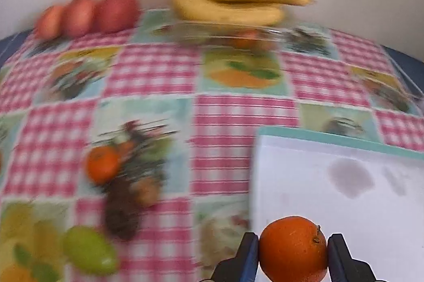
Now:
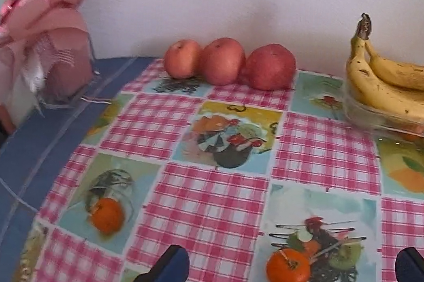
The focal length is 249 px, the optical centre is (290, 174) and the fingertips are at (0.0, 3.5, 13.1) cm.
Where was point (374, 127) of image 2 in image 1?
[197, 38]
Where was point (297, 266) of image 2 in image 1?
[101, 158]
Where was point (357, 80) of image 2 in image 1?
[175, 1]
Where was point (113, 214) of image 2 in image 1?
out of view
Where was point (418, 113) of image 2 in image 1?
[240, 18]
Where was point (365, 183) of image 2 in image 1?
[181, 86]
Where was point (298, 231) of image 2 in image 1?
[117, 135]
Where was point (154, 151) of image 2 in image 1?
[22, 104]
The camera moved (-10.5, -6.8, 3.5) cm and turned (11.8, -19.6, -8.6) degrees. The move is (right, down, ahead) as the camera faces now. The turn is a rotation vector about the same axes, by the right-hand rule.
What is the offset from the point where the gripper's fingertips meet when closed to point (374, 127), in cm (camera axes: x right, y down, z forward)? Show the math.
Match in image 1: (197, 38)
Lens distortion: too large to triangulate
Depth: about 30.1 cm
Right of the camera: about 10.8 cm
Down from the camera: about -6.0 cm
From the fingertips = (right, down, depth) - fingertips = (10.8, -6.0, 30.1) - (0.0, 3.5, 13.1) = (10.8, -9.5, 17.0) cm
Between the fingers? no
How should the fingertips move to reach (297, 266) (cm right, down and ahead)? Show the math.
Match in image 1: (101, 158)
Lens distortion: too large to triangulate
Depth: about 18.9 cm
Right of the camera: about 0.6 cm
Down from the camera: about 7.4 cm
From the fingertips = (right, down, depth) - fingertips = (0.6, 7.4, 18.9) - (0.0, 3.5, 13.1) = (0.6, 3.9, 5.8) cm
Between the fingers? no
